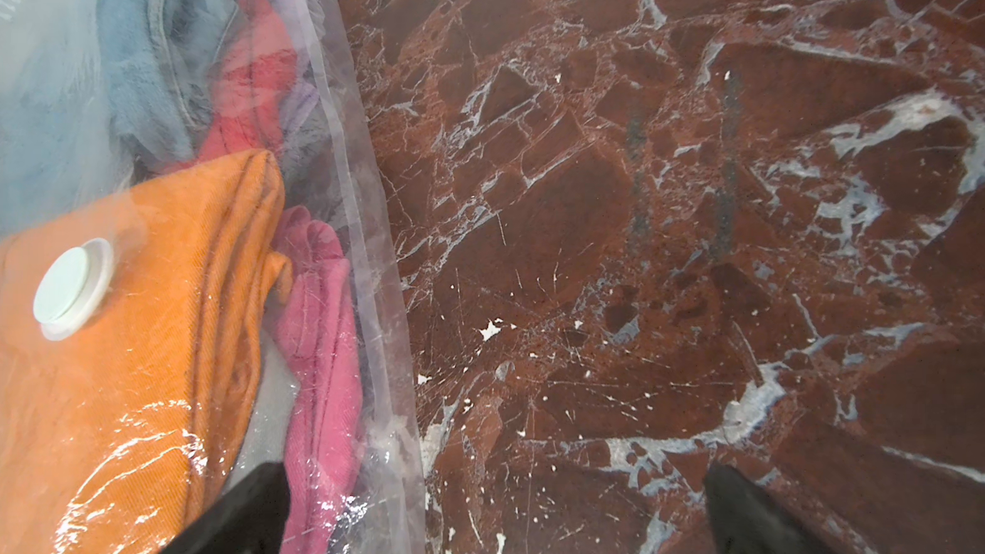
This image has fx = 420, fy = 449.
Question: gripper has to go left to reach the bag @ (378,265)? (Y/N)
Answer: Y

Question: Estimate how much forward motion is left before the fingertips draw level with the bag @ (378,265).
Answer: Approximately 7.5in

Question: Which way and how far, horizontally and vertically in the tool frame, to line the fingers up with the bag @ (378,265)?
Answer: Left by 3.1in, then down by 2.2in

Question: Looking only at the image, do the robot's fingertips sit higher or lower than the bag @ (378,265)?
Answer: Lower

